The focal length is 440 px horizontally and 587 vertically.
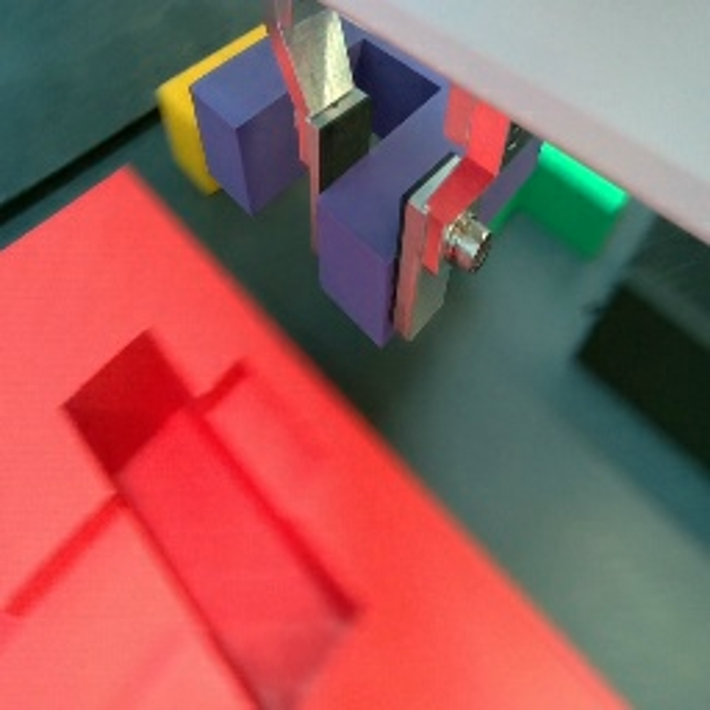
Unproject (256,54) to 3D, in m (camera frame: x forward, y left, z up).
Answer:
(0.180, 0.038, 0.095)

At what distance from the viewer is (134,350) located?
155 millimetres

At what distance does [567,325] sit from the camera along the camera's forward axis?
23.1cm

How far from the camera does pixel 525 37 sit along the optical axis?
6.1 cm

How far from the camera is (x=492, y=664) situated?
114mm

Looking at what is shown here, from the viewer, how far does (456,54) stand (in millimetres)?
68

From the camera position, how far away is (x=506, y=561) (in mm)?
178

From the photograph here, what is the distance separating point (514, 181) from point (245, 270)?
5.50 inches

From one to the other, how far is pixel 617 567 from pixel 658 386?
6.4 centimetres

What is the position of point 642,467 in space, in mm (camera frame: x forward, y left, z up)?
(198, -136, -38)

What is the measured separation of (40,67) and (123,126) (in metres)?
0.046

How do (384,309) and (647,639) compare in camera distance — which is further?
(647,639)

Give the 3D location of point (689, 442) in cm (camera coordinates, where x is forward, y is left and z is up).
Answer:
(19.6, -15.6, -2.9)

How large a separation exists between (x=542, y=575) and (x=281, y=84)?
18.2 centimetres

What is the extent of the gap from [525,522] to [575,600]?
2.8cm

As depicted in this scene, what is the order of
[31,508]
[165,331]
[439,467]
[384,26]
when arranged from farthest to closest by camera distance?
[439,467] > [165,331] > [31,508] > [384,26]

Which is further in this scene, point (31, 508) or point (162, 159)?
point (162, 159)

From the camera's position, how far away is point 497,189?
0.169 meters

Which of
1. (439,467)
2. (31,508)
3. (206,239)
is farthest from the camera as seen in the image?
(206,239)

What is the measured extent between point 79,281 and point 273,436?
87 millimetres

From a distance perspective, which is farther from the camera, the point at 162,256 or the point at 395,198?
the point at 162,256

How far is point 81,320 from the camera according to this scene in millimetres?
155

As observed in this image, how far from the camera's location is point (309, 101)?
0.130 meters
